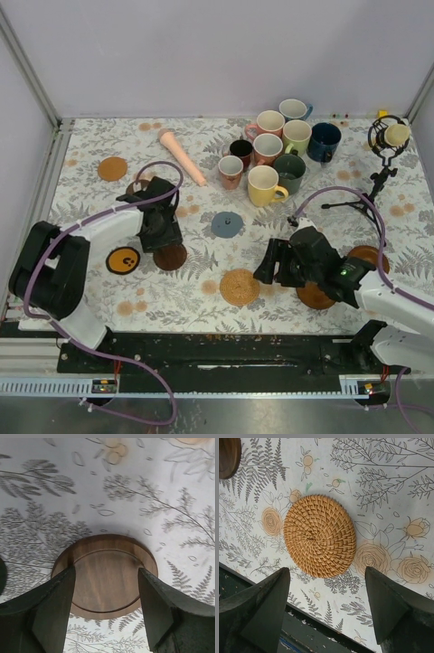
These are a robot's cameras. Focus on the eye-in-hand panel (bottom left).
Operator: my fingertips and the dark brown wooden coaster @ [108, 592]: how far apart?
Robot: approx. 2.7 centimeters
